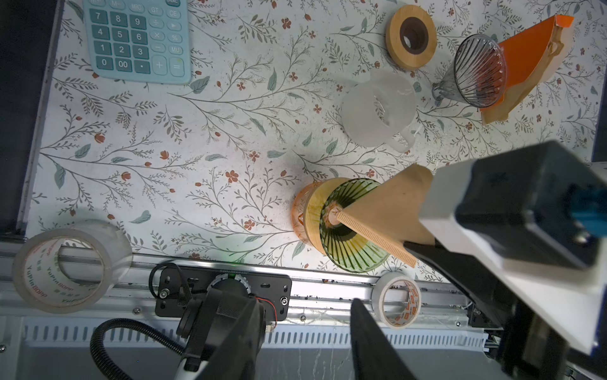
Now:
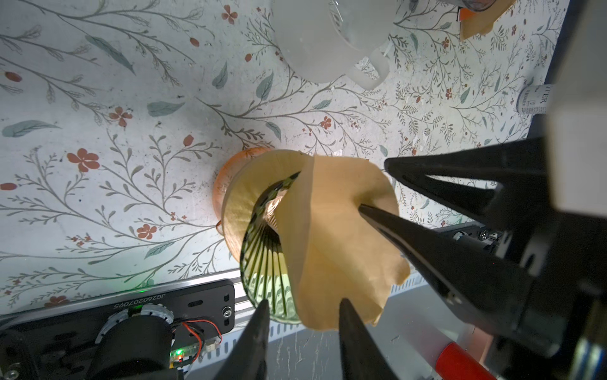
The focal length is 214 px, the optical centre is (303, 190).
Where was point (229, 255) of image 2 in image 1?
[292, 255]
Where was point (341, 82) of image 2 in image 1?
[383, 147]
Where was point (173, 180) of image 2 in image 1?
[270, 195]
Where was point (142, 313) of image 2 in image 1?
[235, 278]
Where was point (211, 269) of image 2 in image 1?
[279, 263]
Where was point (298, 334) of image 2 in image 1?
[334, 352]
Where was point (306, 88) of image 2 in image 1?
[357, 149]
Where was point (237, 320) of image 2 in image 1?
[289, 314]
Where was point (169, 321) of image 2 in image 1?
[248, 291]
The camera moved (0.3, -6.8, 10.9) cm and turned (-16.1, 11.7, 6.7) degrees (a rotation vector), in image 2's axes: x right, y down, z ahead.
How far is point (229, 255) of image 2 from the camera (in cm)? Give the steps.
Match in image 1: (292, 255)
Lens distortion: small
With the camera's turn undone = (292, 255) rotated by (16.1, -11.7, -6.7) degrees = (253, 197)
Shift in y = 197 - 255 = -58 px
Pixels from centre = 197 - 190 = 7 px
Depth = (focal length * move down - pixels from centre * move ahead) / shift = (214 * (-6.8) - 7 * 10.9) / (-58) = (-1455.2 - 76.3) / (-58) = -1531.5 / (-58) = 26.4 cm
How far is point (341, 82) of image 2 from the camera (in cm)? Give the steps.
Match in image 1: (383, 147)
Lens distortion: small, but non-square pixels can throw off triangulation
Depth ~ 27.9 cm
